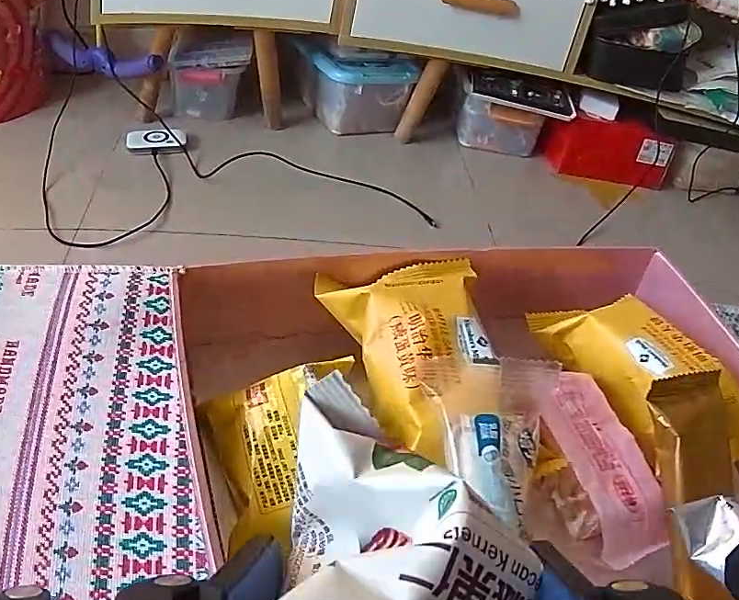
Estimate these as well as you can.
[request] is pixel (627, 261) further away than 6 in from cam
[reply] Yes
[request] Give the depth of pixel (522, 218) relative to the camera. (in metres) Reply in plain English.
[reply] Relative to the camera, pixel (522, 218) sits at a depth of 1.079 m.
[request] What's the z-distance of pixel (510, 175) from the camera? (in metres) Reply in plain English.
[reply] The distance between the lens and pixel (510, 175) is 1.179 m.
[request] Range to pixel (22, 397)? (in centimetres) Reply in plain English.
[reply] The estimated depth of pixel (22, 397) from the camera is 25.9 cm.
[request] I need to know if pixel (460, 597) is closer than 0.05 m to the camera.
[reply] No
